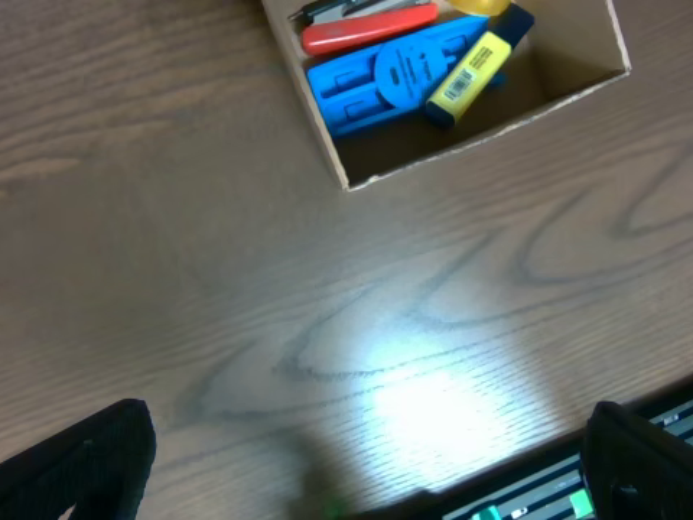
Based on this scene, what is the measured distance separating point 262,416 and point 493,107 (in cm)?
31.8

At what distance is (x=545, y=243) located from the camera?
391 mm

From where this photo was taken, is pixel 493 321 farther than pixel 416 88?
Yes

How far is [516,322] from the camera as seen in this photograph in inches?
15.71

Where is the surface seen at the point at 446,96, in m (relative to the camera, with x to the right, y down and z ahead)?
(0.070, -0.114, 0.325)

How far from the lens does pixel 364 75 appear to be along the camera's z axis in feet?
1.13

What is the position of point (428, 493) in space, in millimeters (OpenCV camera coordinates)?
(73, 209, 416)

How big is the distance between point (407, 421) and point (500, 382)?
0.09m

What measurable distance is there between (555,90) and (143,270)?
35.4 cm

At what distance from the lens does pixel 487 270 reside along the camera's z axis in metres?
0.39

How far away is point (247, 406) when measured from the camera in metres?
0.40

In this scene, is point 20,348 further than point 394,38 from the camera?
Yes

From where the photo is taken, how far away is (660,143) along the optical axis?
385 mm

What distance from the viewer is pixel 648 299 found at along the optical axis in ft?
1.32

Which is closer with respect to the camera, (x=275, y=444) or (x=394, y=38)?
(x=394, y=38)

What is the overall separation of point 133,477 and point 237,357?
1.001ft

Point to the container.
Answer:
(478, 137)

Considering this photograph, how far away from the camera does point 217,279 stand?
1.247 ft
